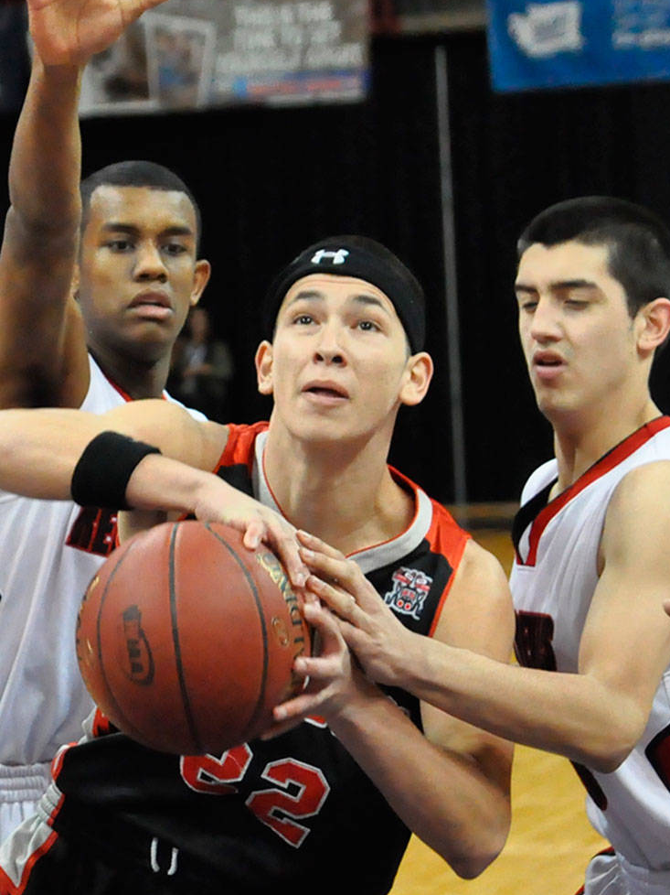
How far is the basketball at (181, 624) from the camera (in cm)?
260.4
